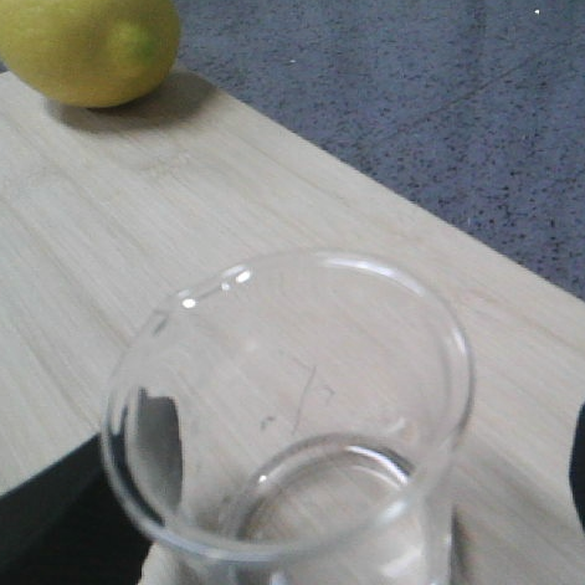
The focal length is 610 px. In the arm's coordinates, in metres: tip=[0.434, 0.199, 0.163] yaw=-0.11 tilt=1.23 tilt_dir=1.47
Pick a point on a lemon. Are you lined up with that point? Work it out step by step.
Lemon: at (92, 47)
Spot straight below the gripper: (389, 491)
Offset right in the image ≈ -0.099 m
Offset up in the image ≈ 0.154 m
Image right, in the arm's axes = (cos(yaw), sin(yaw)) = (cos(-0.11), sin(-0.11)) = (0.994, -0.110)
Image up, in the arm's axes = (-sin(yaw), cos(yaw)) = (0.110, 0.994)
Move = offset right * image right + offset up * image up = -0.099 * (0.994, -0.110) + 0.154 * (0.110, 0.994) = (-0.081, 0.164) m
Target = tip + move = (0.434, 0.199) + (-0.081, 0.164) = (0.353, 0.363) m
Length of the move = sqrt((-0.081)^2 + 0.164^2) = 0.183 m
Lined up (within 0.02 m)? 0.183 >= 0.02, so no
